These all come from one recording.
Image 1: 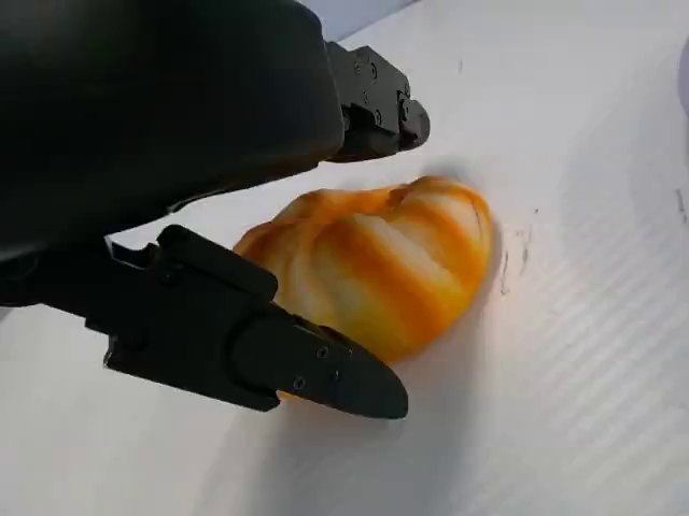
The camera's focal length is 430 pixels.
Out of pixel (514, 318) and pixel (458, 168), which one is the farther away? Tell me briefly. I think pixel (458, 168).
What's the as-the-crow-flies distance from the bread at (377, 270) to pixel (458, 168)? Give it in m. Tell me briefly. Estimated: 0.09 m.
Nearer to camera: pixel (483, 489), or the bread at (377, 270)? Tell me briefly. Should be pixel (483, 489).
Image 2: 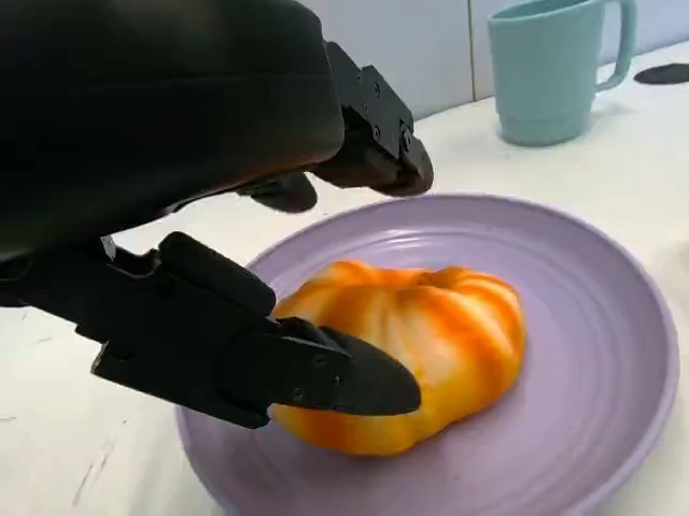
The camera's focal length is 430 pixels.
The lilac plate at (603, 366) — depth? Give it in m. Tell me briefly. I'd say 0.16 m.
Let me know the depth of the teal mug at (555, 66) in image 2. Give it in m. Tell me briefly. Approximately 0.29 m.
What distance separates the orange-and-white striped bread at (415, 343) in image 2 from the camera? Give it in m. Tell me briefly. Roughly 0.14 m from the viewpoint.
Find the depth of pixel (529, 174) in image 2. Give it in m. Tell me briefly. Pixel (529, 174) in image 2 sits about 0.30 m away.
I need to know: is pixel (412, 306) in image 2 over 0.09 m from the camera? yes
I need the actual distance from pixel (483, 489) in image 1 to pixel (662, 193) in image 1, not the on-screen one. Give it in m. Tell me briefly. It's about 0.11 m.
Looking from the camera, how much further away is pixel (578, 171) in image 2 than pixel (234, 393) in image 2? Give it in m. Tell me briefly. Approximately 0.19 m.
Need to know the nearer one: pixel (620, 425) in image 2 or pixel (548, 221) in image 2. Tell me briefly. Pixel (620, 425) in image 2.
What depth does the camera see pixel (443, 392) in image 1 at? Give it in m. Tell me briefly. Roughly 0.13 m.
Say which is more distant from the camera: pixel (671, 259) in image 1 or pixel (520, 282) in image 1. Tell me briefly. It would be pixel (520, 282) in image 1.
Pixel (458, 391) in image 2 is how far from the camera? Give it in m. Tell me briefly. Its depth is about 0.14 m.
